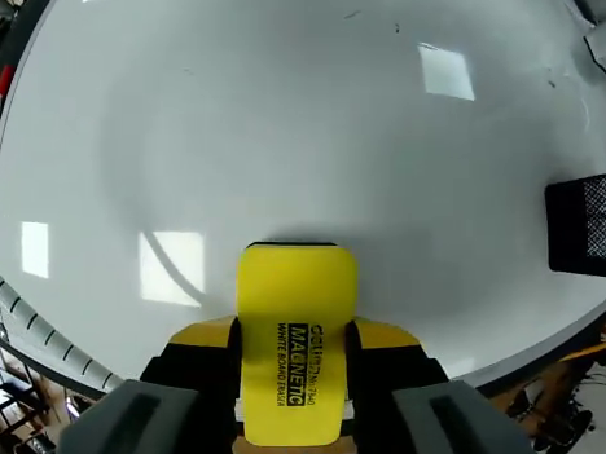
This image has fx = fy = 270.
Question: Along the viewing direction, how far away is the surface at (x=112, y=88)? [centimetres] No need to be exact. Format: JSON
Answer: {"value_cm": 14}

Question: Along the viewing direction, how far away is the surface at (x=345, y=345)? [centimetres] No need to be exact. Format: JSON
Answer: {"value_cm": 10}

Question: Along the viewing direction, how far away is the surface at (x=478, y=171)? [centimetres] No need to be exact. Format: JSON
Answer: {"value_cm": 15}

